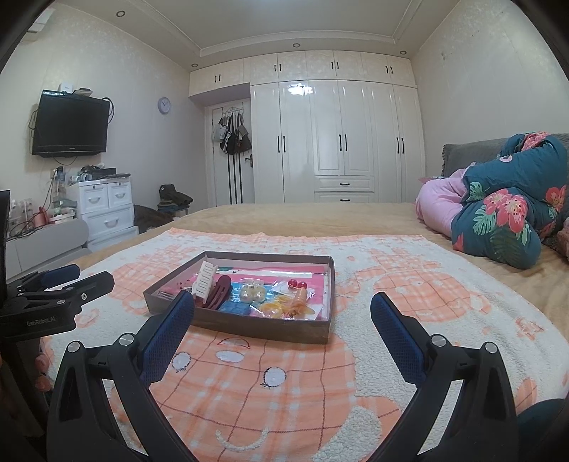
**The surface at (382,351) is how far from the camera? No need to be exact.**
The surface at (382,351) sits about 21 centimeters away.

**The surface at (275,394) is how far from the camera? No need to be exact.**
The surface at (275,394) sits about 17 centimeters away.

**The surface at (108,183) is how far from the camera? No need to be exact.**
The surface at (108,183) sits about 125 centimeters away.

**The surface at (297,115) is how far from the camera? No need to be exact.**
The surface at (297,115) sits about 257 centimeters away.

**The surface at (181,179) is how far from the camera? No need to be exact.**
The surface at (181,179) sits about 278 centimeters away.

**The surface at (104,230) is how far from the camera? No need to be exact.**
The surface at (104,230) sits about 122 centimeters away.

